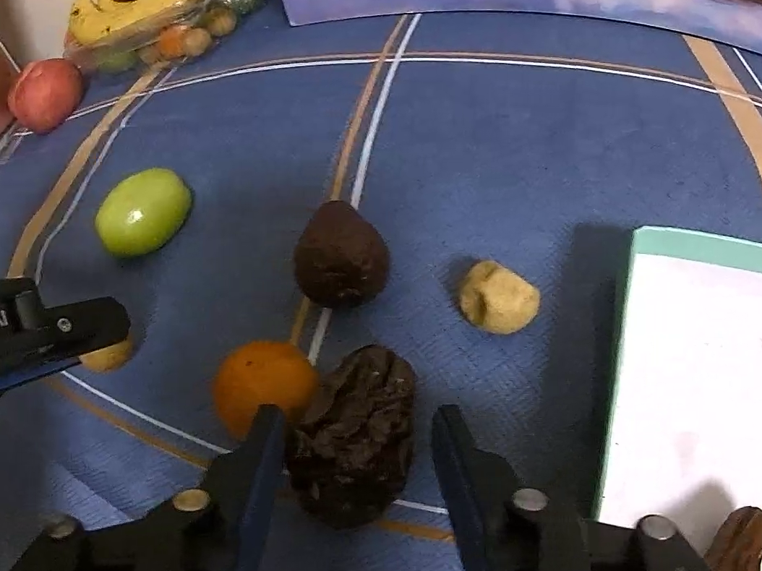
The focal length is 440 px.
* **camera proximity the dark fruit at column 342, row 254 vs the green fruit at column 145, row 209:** dark fruit
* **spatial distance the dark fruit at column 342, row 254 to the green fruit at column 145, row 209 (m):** 0.107
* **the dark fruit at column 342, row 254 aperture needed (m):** 0.035
